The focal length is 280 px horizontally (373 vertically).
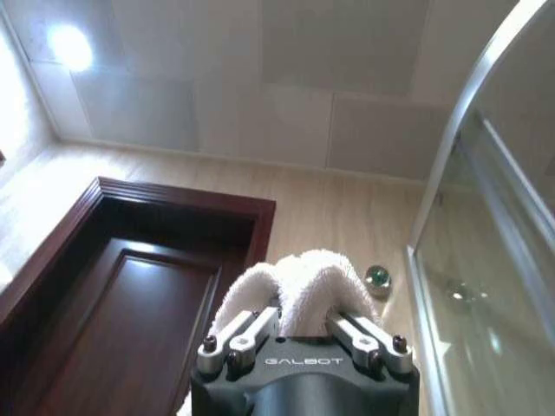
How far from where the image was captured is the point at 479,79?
0.699 meters

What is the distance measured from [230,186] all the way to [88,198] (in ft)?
1.947

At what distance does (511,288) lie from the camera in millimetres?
561

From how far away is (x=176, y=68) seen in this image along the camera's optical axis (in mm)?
1204

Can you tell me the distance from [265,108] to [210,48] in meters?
0.286

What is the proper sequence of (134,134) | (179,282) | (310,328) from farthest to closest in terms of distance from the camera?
(134,134), (179,282), (310,328)

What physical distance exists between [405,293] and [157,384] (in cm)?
83.2

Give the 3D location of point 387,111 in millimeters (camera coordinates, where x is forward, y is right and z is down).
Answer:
(1140, 440, -312)

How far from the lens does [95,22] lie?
116.9cm

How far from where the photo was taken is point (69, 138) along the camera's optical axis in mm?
1489

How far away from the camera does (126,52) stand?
3.962 feet

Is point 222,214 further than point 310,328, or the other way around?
point 222,214

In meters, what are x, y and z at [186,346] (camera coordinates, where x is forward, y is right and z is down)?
(0.948, -0.309, 0.334)

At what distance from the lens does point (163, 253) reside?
1180 millimetres

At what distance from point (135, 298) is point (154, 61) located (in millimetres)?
744

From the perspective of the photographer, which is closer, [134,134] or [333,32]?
[333,32]

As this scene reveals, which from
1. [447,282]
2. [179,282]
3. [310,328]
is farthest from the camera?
[179,282]

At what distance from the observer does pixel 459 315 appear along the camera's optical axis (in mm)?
757

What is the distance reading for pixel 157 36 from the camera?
45.46 inches

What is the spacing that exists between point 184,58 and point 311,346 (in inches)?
48.75

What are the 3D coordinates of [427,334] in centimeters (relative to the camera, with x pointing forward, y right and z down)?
(81.9, 43.6, 26.6)

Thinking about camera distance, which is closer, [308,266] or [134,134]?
[308,266]

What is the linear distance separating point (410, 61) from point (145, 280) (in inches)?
46.77
